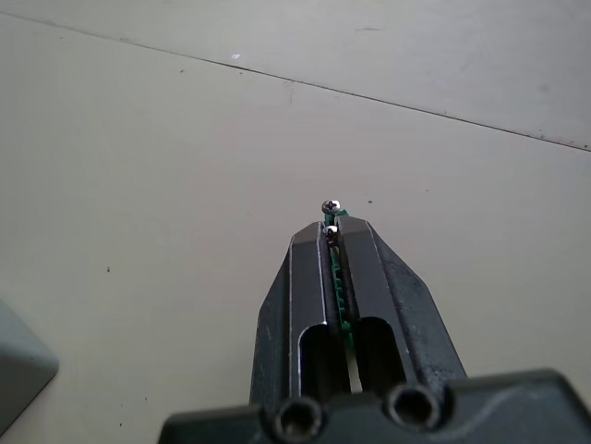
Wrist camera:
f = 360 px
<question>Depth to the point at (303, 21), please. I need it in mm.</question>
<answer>219</answer>
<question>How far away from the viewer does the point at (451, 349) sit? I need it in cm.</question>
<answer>5.7</answer>
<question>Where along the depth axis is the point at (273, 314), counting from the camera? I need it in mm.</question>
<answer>67</answer>
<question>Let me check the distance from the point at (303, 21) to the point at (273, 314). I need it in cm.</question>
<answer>20.5</answer>
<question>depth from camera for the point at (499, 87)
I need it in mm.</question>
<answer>176</answer>
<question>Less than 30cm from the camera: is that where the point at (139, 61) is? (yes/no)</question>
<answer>yes</answer>
